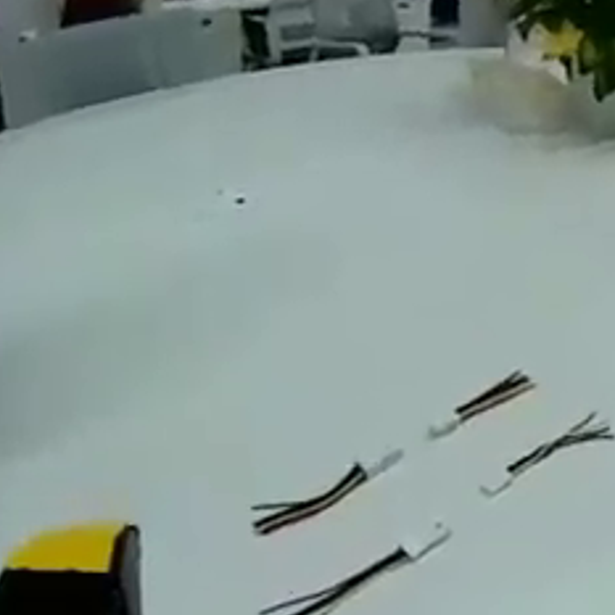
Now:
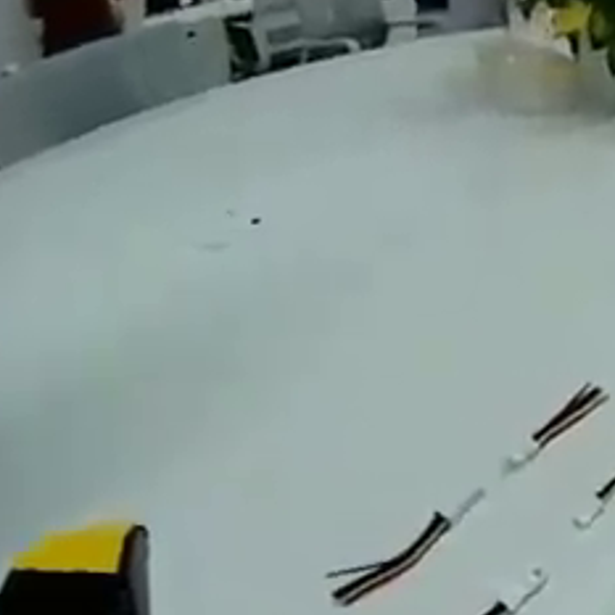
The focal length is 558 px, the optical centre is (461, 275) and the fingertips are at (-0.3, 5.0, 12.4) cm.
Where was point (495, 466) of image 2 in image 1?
[418, 432]
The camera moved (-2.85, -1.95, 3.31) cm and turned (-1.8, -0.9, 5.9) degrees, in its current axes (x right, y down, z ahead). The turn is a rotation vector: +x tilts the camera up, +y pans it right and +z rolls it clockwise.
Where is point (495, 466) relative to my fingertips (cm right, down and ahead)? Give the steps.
Same point in image 1: (418, 432)
Lens distortion: small
Corrected for the turn = (418, 432) rotated by (1.8, 0.9, -5.9) degrees = (442, 416)
Shift in x = 442 − 495 = -53 px
Pixels from centre = 442 − 461 = -19 px
Depth = (focal length × move right − pixels from centre × move ahead) / shift = (558 × (-2.85) − (-19) × 3.31) / (-53) = (-1590.3 − (-62.89)) / (-53) = -1527.41 / (-53) = 28.8 cm
Right of the camera ≈ 1.9 cm
Down from the camera ≈ 10.4 cm
Offset = (right, down, depth) − fingertips = (1.9, 10.4, 28.8) − (-0.3, 5.0, 12.4) = (2.2, 5.4, 16.4) cm
Between the fingers? no
